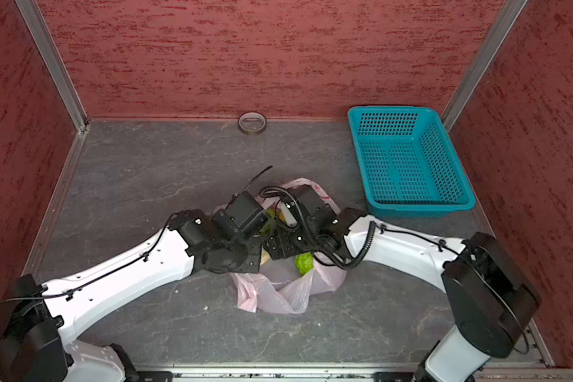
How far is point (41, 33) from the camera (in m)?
1.00
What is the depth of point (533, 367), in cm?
81.2
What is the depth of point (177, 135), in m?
1.21
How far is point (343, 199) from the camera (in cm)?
106.2
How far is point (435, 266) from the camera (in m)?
0.51
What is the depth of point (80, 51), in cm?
108.1
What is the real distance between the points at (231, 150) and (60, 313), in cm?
78.7
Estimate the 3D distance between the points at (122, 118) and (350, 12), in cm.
76.8
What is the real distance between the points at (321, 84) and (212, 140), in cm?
37.6
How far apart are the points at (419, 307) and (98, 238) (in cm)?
79.0
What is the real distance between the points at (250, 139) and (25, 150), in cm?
62.2
